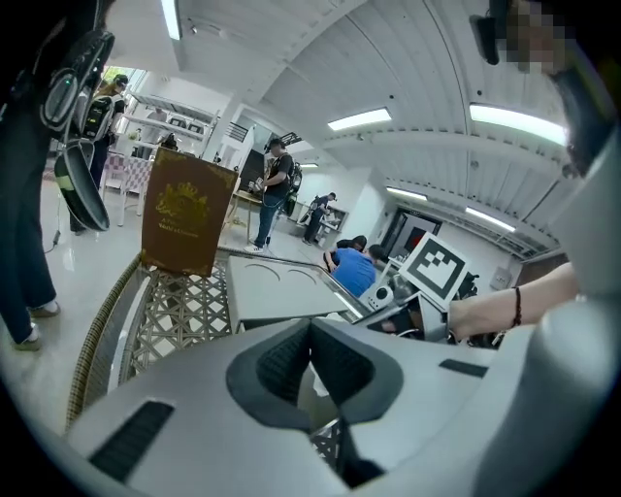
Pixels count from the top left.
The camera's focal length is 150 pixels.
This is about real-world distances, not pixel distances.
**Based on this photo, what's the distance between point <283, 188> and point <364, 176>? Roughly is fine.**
About 2.9 meters apart.

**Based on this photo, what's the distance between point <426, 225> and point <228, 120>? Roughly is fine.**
About 6.7 meters apart.

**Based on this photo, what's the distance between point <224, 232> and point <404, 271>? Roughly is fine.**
About 2.5 meters apart.

